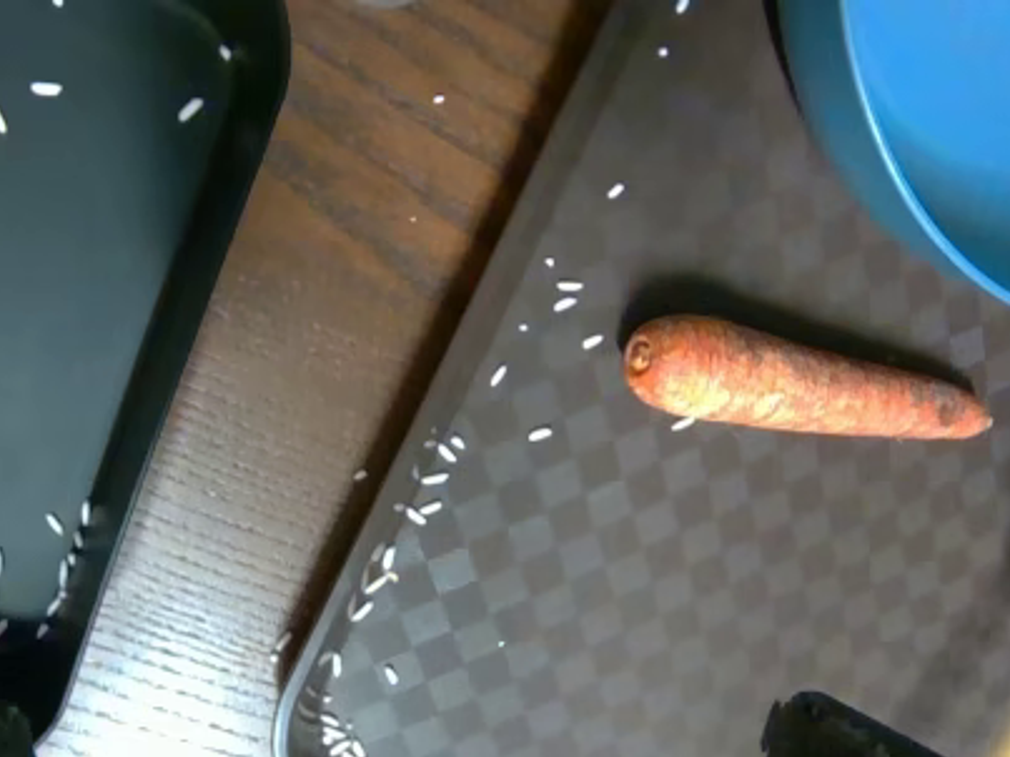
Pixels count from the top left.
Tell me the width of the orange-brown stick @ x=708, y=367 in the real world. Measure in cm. About 2.2 cm
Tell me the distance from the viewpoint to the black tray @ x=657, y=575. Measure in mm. About 249 mm
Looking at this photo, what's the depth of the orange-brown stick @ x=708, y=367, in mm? About 203 mm
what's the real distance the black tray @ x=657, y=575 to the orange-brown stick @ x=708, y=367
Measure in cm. About 7.5 cm
